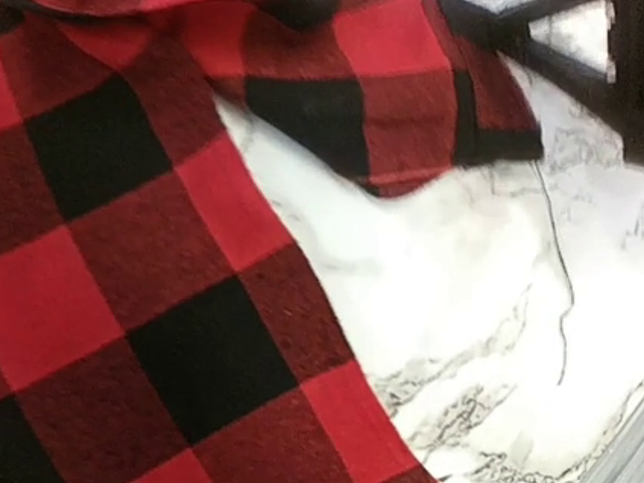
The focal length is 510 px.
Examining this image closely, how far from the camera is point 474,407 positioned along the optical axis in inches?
6.96

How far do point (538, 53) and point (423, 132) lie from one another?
6.4 centimetres

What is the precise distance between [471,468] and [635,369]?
0.339ft

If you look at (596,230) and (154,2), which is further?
(596,230)

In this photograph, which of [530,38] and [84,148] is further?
[530,38]

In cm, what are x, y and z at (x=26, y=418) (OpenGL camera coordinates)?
(-8.7, -5.1, -12.7)

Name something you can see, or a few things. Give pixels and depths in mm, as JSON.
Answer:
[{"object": "cuff", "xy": [436, 101], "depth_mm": 180}]

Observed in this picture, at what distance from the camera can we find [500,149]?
0.19m

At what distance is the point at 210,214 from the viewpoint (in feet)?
0.51

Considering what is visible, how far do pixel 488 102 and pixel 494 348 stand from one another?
94 millimetres

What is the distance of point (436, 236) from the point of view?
0.607 feet

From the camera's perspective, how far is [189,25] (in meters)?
0.16

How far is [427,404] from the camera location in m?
0.17

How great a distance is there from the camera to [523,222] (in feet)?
0.65

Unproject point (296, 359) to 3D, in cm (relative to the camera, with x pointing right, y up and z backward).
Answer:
(-0.8, -3.6, -15.3)

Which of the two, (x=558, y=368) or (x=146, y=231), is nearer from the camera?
(x=146, y=231)

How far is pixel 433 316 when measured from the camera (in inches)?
7.01

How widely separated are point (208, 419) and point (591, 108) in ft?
0.55
